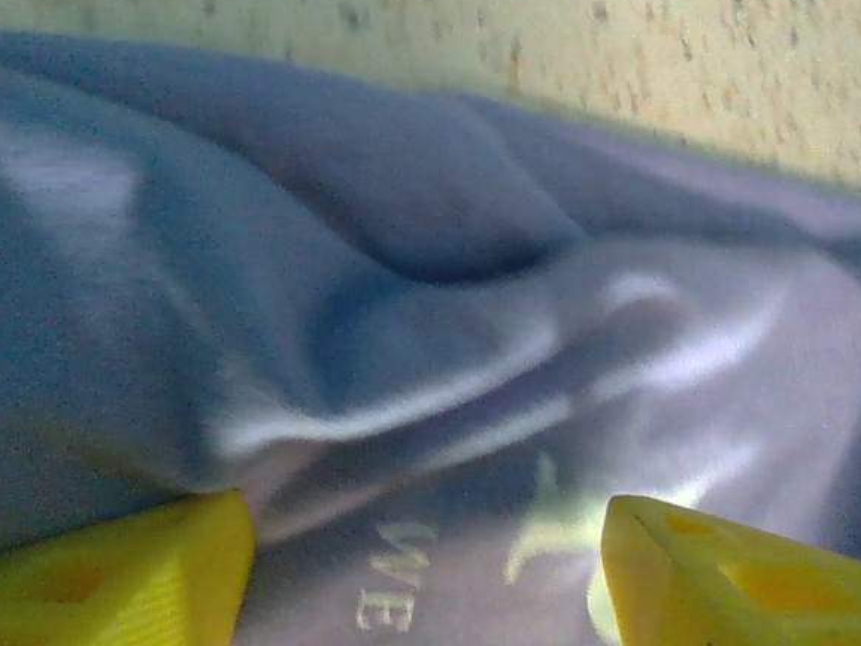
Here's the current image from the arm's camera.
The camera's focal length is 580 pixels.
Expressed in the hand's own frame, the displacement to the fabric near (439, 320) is 0 inches right, 1 inch up and 1 inch forward.
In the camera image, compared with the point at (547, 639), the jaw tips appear higher.
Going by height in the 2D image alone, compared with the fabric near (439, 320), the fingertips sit lower.
